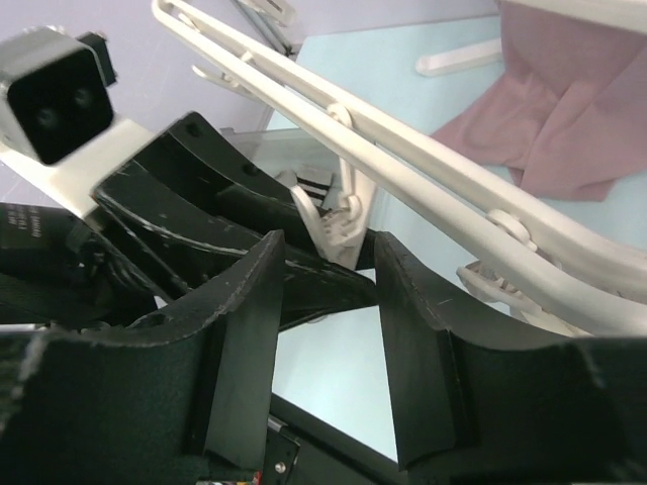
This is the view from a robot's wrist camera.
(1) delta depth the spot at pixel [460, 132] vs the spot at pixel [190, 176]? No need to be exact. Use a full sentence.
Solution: The spot at pixel [460, 132] is more remote from the camera than the spot at pixel [190, 176] by 17 inches.
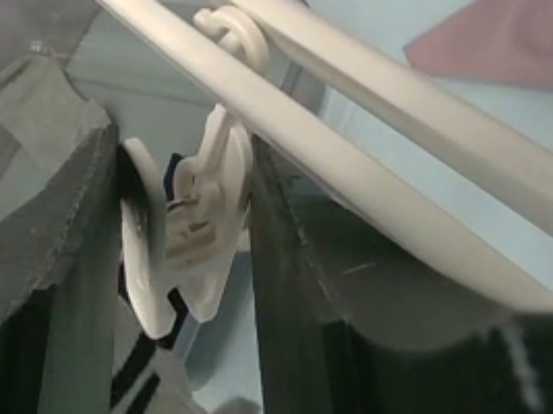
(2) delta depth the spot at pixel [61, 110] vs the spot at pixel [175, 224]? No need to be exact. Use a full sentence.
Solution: The spot at pixel [61, 110] is more remote from the camera than the spot at pixel [175, 224] by 25 inches.
